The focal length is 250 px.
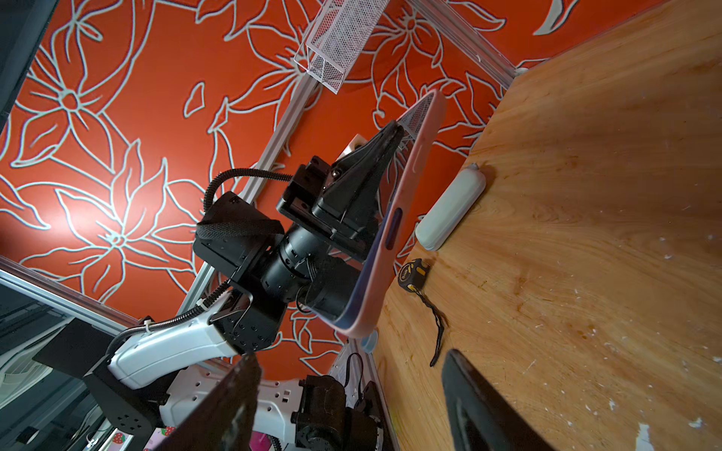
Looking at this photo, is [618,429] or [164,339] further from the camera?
[164,339]

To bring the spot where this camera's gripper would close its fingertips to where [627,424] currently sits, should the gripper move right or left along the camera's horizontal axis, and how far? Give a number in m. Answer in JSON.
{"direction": "right", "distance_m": 0.207}

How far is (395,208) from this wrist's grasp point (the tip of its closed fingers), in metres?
0.073

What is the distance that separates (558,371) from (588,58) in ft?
1.587

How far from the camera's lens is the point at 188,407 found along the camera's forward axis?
34.3 centimetres

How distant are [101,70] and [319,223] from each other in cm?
70.4

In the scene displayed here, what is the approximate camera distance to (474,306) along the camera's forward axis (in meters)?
0.386

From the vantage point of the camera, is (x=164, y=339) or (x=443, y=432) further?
(x=443, y=432)

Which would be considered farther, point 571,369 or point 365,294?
point 571,369

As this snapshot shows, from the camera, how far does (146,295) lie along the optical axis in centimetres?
64.6

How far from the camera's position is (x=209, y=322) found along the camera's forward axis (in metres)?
0.288

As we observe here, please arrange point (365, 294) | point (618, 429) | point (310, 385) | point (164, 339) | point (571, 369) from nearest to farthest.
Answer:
point (365, 294) < point (618, 429) < point (571, 369) < point (164, 339) < point (310, 385)

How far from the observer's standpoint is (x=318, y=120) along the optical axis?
25.35 inches

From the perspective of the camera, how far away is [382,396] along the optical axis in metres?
0.474

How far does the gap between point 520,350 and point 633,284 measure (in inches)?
4.84

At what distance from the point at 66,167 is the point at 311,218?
73.0 cm

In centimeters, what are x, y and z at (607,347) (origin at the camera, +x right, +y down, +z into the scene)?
(22.7, 10.6, 22.5)

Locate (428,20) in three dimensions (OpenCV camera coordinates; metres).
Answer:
(0.192, -0.472, 0.641)

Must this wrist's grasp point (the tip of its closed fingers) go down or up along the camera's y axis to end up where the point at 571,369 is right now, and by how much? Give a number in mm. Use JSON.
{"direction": "down", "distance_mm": 82}

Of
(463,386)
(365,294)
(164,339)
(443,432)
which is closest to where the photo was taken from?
(463,386)

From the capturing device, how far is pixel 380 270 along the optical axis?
0.126 m

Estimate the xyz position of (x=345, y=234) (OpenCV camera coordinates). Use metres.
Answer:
(-0.007, 0.011, 0.215)

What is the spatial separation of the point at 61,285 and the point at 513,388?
0.954m

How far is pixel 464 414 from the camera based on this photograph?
8.5 cm

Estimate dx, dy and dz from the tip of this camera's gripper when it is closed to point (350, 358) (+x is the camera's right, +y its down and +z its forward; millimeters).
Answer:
(-9, 285, 563)

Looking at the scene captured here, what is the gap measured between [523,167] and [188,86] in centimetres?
72.6

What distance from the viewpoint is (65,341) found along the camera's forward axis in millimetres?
683
